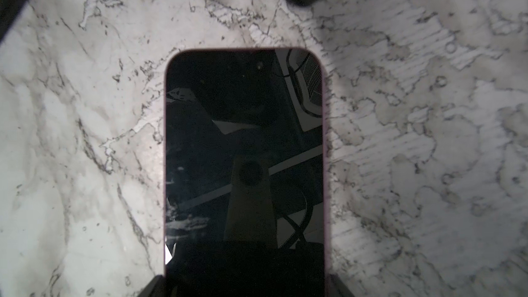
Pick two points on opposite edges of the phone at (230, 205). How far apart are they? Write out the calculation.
True span: about 7.1 cm
Endpoints: (166, 206), (324, 205)
Apparent span = sqrt((324 - 166)^2 + (206 - 205)^2) = 158 px
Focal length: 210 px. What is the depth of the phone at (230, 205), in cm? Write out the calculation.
Depth = focal length * true span / apparent span = 210 * 7.1 / 158 = 9.4 cm
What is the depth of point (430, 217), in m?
0.10
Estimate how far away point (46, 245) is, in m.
0.11
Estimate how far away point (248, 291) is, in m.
0.09
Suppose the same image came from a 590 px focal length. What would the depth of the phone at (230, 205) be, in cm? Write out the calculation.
Depth = focal length * true span / apparent span = 590 * 7.1 / 158 = 26.5 cm
